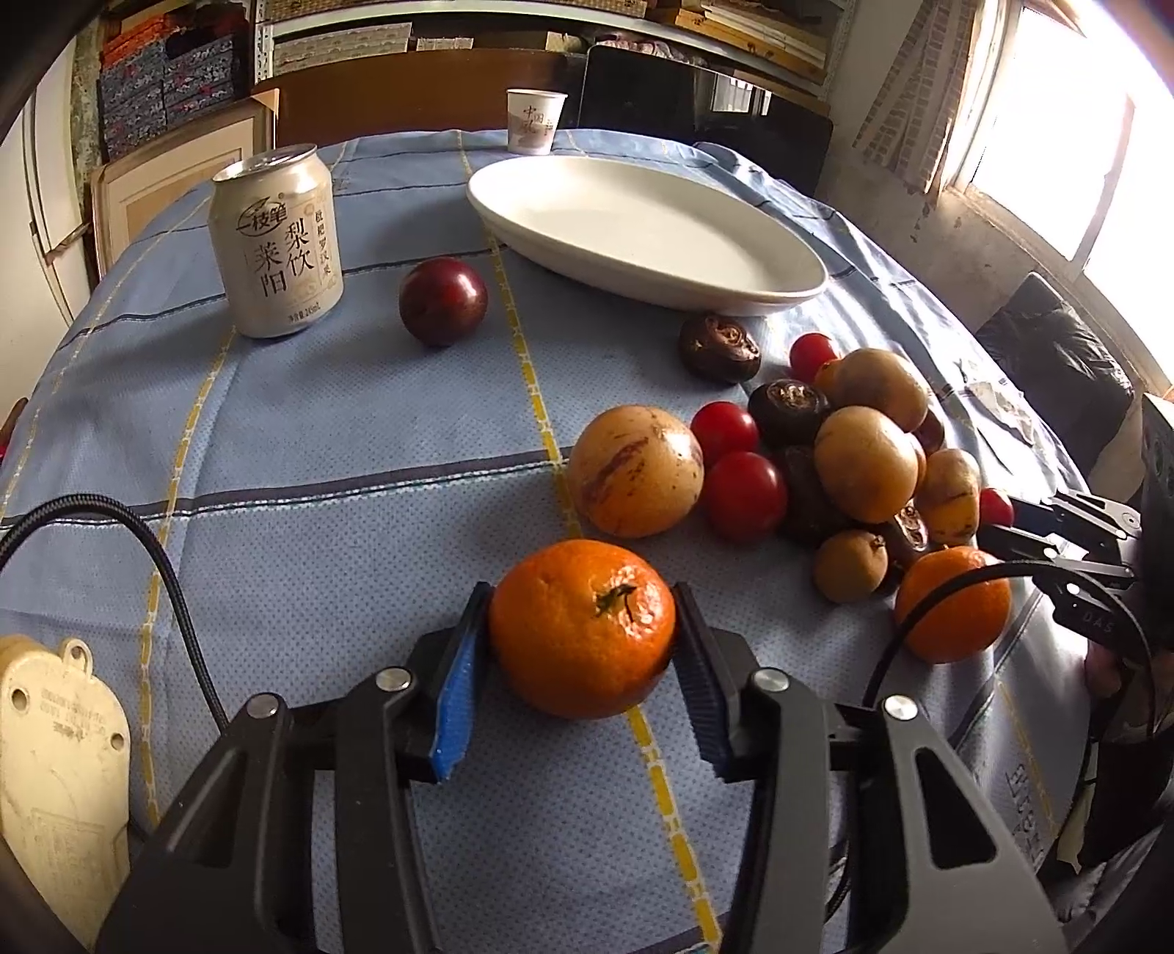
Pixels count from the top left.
**Question:** Express the location of the mandarin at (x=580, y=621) relative to the camera as a 3D vector in mm, with the axes being x right, y down, z forward.
**Answer:** (0, 29, 92)

